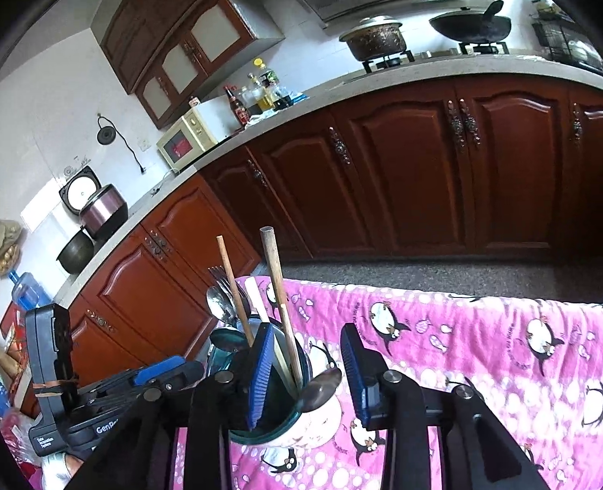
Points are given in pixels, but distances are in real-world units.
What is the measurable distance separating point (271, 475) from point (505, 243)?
98.6cm

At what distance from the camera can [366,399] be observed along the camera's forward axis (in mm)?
62

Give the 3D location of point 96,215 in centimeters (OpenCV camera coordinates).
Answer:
(-93.5, -16.5, 81.8)

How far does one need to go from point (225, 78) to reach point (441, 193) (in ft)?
4.686

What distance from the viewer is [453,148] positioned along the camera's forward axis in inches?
23.39

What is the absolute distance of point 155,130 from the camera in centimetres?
142.9

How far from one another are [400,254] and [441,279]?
21.0 centimetres

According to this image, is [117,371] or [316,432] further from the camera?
[117,371]

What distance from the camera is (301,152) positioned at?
864mm

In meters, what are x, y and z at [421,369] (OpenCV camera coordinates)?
(0.135, 0.136, 0.221)

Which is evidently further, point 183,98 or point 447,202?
point 183,98

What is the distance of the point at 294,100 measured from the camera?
0.985 m

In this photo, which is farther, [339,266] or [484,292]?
[339,266]

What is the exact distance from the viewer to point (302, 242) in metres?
1.222

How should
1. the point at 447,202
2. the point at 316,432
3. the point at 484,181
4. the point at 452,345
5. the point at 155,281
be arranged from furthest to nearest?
1. the point at 155,281
2. the point at 447,202
3. the point at 484,181
4. the point at 452,345
5. the point at 316,432

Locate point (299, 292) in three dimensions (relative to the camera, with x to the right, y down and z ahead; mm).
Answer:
(-2, 72, 360)

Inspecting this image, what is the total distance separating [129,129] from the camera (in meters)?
1.263

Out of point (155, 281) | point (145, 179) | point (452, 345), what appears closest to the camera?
point (452, 345)

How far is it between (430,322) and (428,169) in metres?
0.624

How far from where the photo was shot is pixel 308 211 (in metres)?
1.063

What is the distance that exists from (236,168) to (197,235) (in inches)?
15.53

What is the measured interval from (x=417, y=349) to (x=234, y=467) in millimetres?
288

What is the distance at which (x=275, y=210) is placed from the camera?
114.2 centimetres
